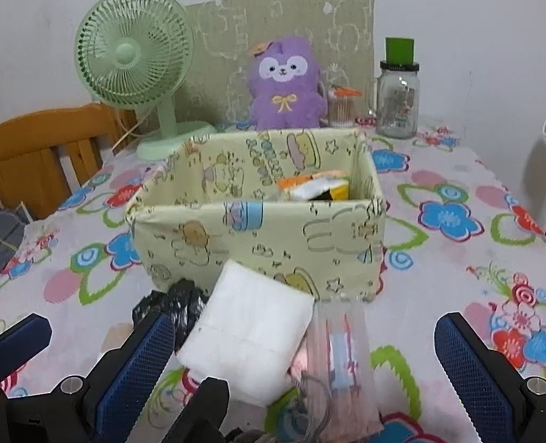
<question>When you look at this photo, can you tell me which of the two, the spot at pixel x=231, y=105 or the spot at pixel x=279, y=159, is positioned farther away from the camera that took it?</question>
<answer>spot at pixel x=231, y=105</answer>
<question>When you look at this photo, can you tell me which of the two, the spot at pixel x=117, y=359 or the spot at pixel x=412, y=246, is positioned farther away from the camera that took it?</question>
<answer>spot at pixel x=412, y=246</answer>
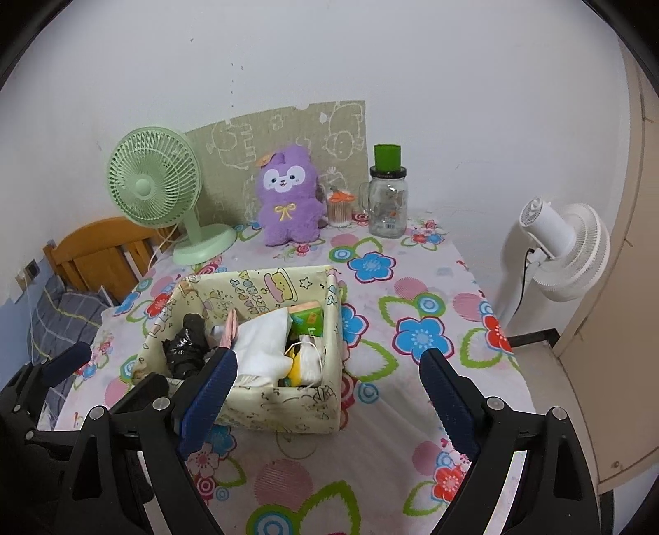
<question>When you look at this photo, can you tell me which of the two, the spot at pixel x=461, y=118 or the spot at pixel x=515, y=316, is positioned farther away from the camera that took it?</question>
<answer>spot at pixel x=515, y=316</answer>
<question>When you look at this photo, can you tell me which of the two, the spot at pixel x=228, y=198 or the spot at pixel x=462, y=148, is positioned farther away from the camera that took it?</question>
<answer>spot at pixel x=228, y=198</answer>
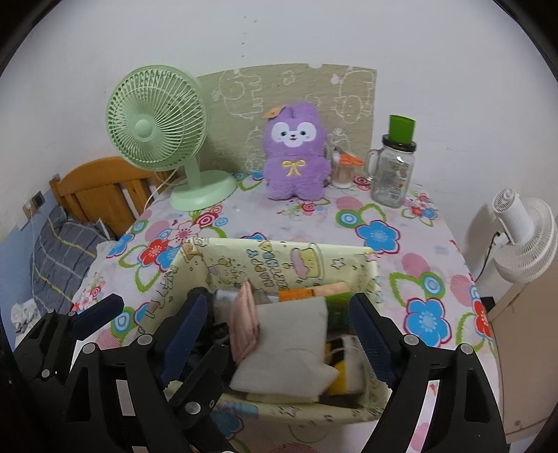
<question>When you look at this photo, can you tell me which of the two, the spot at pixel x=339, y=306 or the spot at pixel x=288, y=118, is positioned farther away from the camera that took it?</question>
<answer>spot at pixel x=288, y=118</answer>
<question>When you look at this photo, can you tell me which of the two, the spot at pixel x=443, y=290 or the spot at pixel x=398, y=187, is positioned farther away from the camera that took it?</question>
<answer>spot at pixel x=398, y=187</answer>
